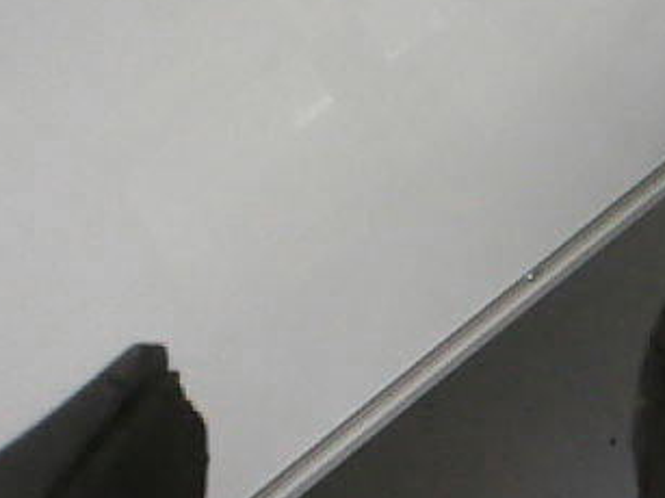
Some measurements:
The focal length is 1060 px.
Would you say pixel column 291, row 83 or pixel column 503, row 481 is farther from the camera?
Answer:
pixel column 503, row 481
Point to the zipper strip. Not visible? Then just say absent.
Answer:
absent
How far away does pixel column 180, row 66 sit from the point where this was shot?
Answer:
33.2 cm
